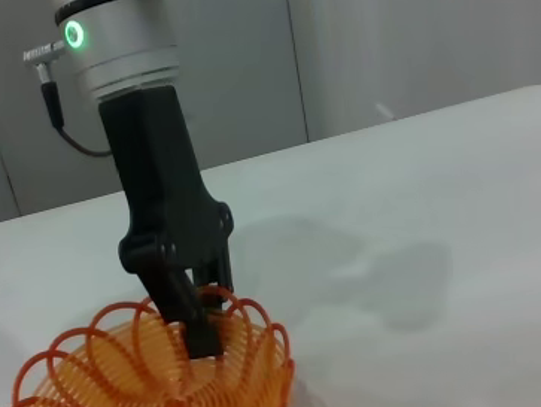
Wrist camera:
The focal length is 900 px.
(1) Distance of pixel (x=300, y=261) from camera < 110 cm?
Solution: Yes
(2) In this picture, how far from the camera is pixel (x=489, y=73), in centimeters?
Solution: 117.8 cm
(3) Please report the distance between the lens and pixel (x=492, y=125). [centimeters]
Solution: 80.4 cm
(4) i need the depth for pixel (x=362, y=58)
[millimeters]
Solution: 1604 mm
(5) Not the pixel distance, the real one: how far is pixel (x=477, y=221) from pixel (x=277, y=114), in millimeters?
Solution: 1490 mm
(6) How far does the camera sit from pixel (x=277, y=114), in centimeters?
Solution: 211.8 cm
